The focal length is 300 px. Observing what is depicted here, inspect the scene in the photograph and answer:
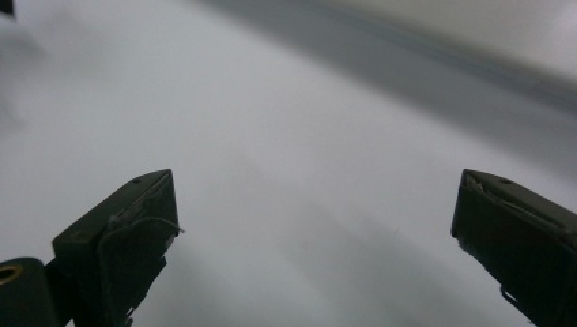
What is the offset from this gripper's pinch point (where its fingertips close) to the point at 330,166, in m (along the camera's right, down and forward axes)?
(0.013, -0.005, 0.042)

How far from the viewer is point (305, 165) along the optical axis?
15.7 cm

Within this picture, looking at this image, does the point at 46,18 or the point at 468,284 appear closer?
the point at 468,284

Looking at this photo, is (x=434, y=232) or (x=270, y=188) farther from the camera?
(x=270, y=188)

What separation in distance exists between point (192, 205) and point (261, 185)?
0.124ft

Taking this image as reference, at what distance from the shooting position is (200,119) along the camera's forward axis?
18.4 centimetres

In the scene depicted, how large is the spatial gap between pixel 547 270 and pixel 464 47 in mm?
139

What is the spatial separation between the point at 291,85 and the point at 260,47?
4.5cm

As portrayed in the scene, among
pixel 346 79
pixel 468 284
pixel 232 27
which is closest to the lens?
pixel 468 284

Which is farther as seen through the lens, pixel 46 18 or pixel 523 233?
pixel 46 18

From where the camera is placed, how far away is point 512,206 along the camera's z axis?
0.07 m

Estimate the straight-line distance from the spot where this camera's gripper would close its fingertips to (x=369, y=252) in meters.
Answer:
0.05

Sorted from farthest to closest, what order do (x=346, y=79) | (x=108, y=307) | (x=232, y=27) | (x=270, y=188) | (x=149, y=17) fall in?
(x=149, y=17) > (x=232, y=27) > (x=346, y=79) > (x=270, y=188) > (x=108, y=307)

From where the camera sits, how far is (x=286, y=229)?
141 mm

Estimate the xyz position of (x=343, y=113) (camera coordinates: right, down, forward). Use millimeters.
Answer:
(32, -28, 169)

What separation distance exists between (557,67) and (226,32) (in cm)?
20.1

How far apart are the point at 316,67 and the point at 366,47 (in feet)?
0.12

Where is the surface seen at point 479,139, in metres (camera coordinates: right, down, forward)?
(0.097, -0.012, 0.149)

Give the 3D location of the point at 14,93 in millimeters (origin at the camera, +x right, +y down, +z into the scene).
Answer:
(-206, -53, 222)

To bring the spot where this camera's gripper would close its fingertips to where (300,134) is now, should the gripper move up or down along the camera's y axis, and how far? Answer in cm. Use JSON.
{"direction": "up", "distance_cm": 2.3}

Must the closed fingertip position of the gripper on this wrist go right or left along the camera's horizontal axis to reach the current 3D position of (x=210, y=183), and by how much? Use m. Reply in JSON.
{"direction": "left", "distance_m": 0.051}

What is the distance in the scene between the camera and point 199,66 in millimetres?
208

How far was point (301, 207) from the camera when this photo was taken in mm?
146

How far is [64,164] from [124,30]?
0.414 ft

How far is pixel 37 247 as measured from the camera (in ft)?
0.51

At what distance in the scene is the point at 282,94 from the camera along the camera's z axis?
0.601 ft

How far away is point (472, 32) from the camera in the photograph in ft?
0.54
